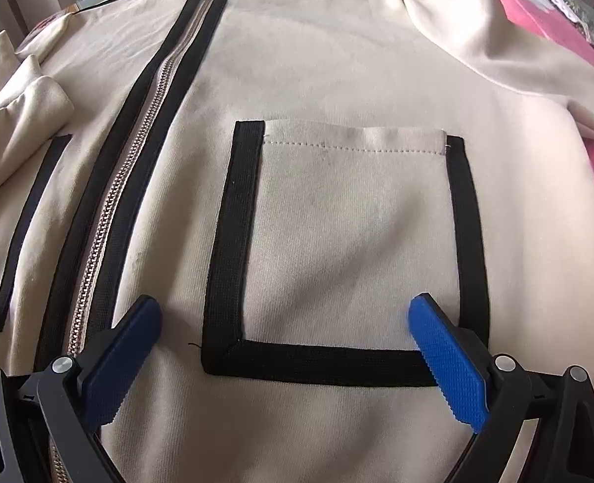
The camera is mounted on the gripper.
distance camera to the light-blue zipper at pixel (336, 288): light-blue zipper not visible
